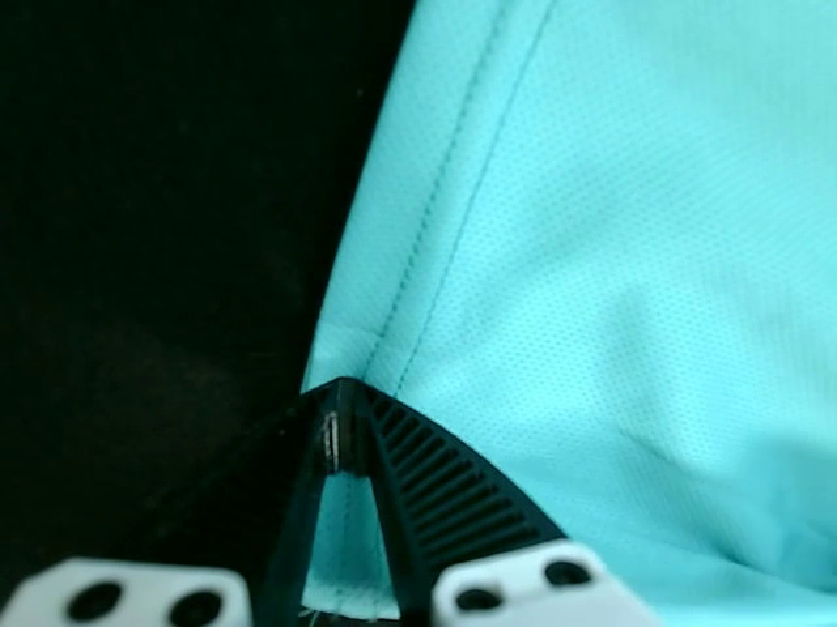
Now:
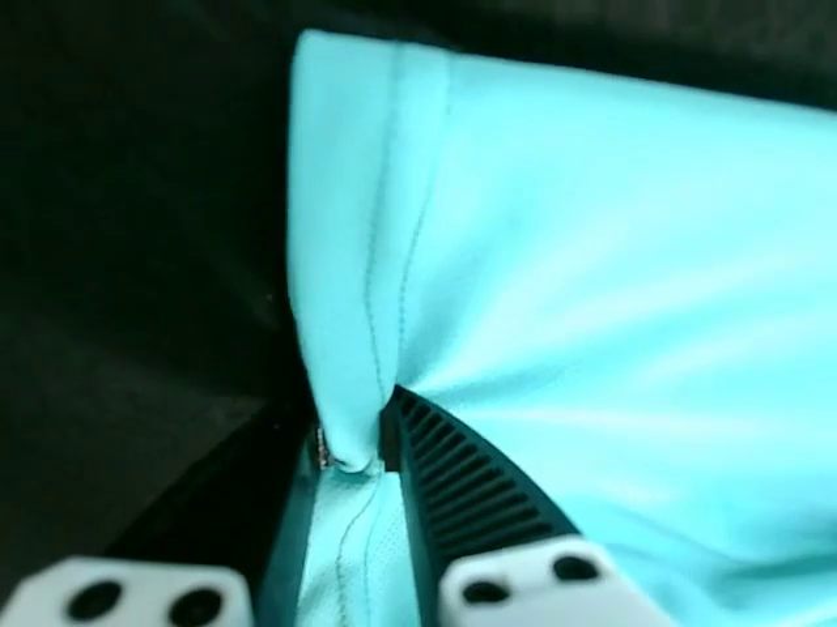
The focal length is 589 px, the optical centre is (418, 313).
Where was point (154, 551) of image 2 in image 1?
on the gripper
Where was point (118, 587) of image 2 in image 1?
on the gripper
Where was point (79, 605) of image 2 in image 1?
on the gripper
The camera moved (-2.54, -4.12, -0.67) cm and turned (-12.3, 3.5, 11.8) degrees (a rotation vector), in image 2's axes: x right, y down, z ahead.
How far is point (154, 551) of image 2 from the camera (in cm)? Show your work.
Match in image 1: it moves with the camera, so can't triangulate
Depth ≈ 7.5 cm
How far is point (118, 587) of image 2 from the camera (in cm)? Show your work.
Match in image 1: it moves with the camera, so can't triangulate
Depth ≈ 6.9 cm
